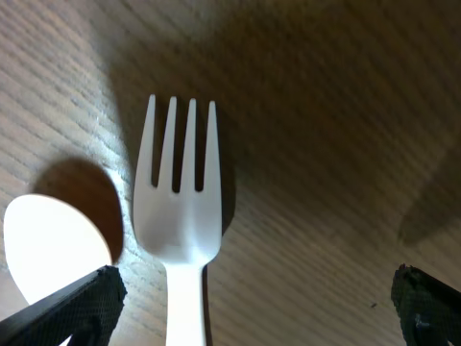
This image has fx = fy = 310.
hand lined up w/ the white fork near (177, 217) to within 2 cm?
no
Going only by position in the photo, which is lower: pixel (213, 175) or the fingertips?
the fingertips
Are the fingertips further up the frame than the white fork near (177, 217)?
no
